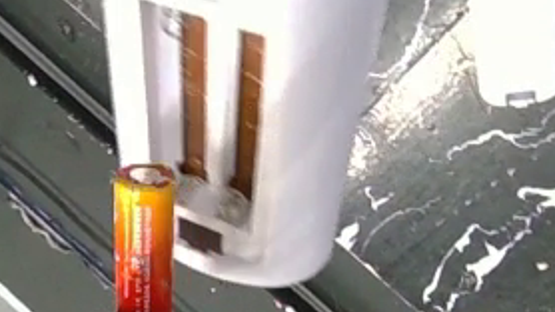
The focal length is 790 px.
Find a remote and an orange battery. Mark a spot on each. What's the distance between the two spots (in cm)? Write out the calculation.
Remote: pixel (312, 75), depth ≈ 11.3 cm
Orange battery: pixel (144, 245), depth ≈ 12.7 cm
Difference across the image ≈ 3.5 cm
Depth difference = 12.7 - 11.3 = 1.4 cm
Straight-line distance = √(difference across the image² + depth difference²) = √(3.5² + 1.4²) = 3.8 cm
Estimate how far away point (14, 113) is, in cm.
38.4
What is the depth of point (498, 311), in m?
0.32
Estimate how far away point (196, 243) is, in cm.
14.7
